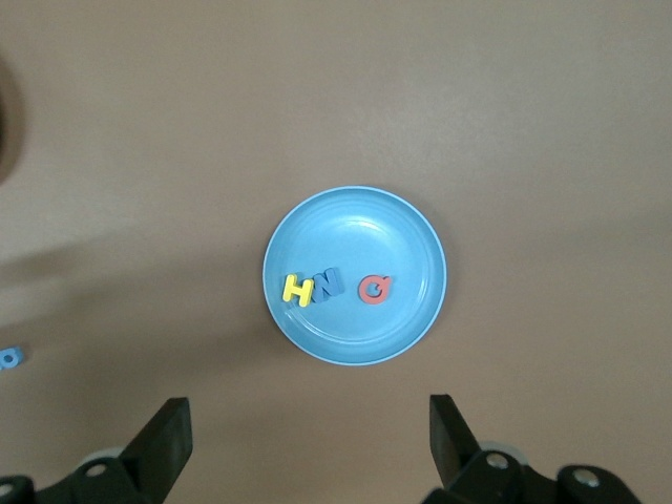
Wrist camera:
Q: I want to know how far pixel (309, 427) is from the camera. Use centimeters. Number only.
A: 49.5
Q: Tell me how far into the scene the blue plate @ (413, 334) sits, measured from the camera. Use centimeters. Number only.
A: 45.1
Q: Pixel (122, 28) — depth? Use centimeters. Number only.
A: 43.2
